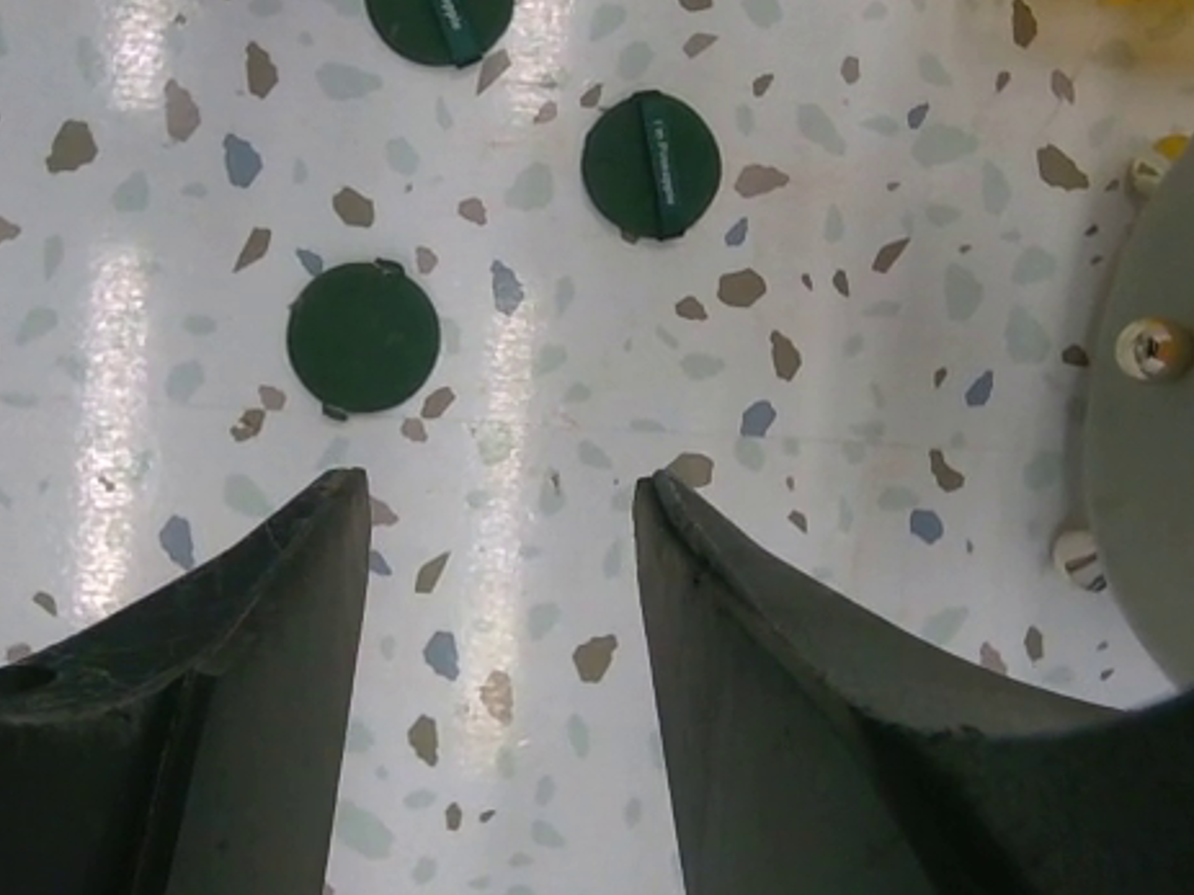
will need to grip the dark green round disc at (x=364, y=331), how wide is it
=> 2 inches.
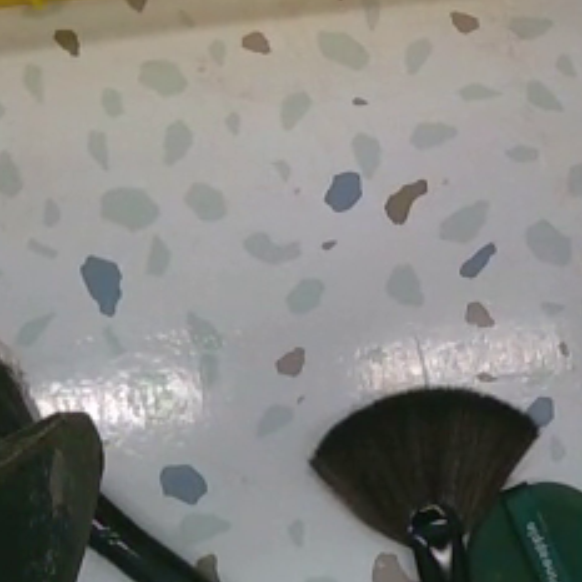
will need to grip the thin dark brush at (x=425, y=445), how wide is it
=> 2 inches.
